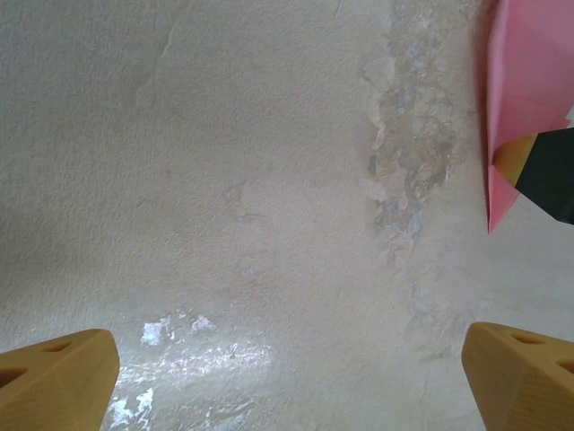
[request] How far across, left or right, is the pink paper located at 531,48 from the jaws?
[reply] right: 0.187 meters
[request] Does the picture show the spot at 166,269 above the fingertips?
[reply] yes
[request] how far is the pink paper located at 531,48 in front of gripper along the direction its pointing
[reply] ~0.225 meters
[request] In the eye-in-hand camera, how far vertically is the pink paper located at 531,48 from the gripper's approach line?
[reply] up: 0.069 meters
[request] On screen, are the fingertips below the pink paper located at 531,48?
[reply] yes
